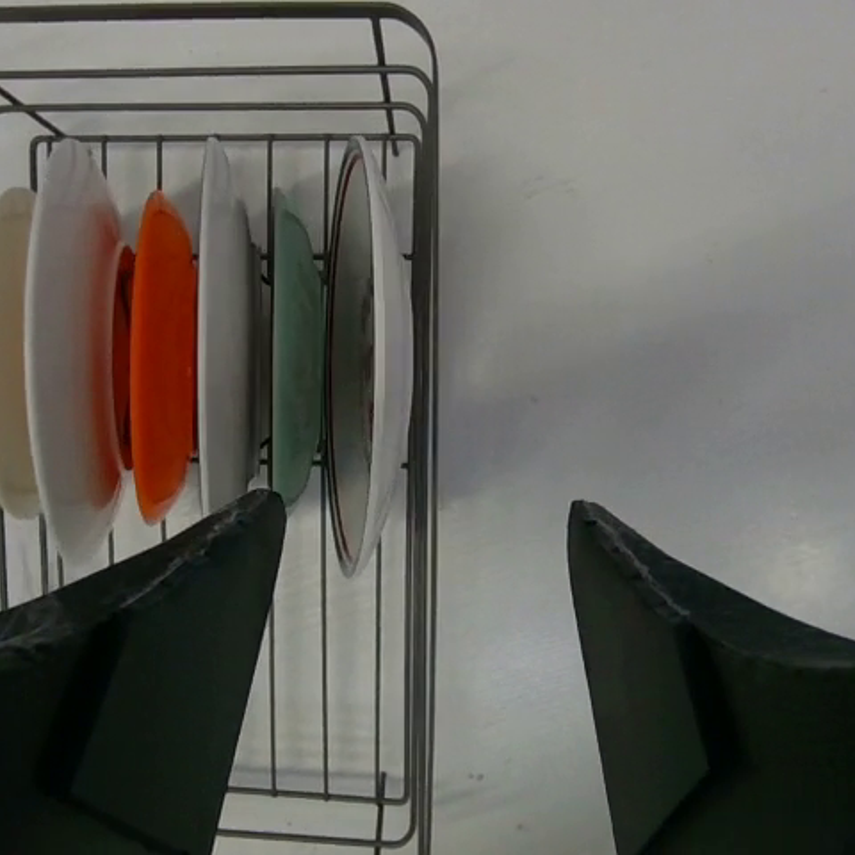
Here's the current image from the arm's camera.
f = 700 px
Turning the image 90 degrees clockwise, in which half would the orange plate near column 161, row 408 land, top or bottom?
Top

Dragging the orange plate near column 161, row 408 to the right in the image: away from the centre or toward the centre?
Toward the centre

